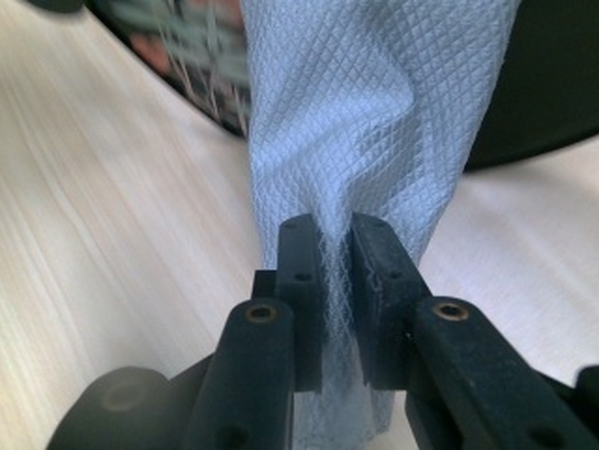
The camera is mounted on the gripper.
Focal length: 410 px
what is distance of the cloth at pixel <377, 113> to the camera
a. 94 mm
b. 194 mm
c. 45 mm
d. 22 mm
a
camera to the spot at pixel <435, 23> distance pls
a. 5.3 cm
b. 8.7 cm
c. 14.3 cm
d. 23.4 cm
b
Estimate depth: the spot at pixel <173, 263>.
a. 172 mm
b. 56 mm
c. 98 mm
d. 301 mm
a
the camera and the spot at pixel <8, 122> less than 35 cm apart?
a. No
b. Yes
b
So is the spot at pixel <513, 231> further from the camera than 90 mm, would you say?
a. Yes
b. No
a
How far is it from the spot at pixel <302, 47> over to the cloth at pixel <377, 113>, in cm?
2.3 cm
